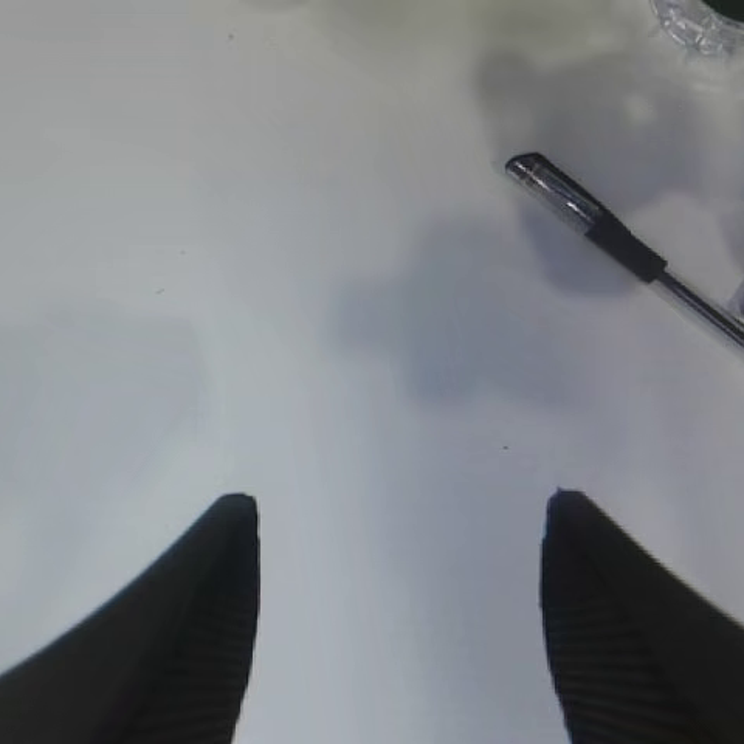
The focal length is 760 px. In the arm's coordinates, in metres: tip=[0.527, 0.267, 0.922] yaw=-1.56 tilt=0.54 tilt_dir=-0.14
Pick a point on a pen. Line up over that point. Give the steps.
Pen: at (533, 171)
Where the gripper would land: (355, 508)
Error right in the picture ~ 0.063 m
Error up in the picture ~ 0.122 m
Picture right, in the arm's axes = (cos(yaw), sin(yaw)) = (cos(-1.56), sin(-1.56)) = (0.011, -1.000)
Picture up, in the arm's axes = (-sin(yaw), cos(yaw)) = (1.000, 0.011)
Move = error right * picture right + error up * picture up = 0.063 * (0.011, -1.000) + 0.122 * (1.000, 0.011) = (0.123, -0.062) m
Goal = tip + move = (0.527, 0.267) + (0.123, -0.062) = (0.650, 0.205) m
Length of the move = sqrt(0.123**2 + (-0.062)**2) = 0.138 m
Lined up before moving (within 0.02 m)? 0.138 >= 0.02, so no
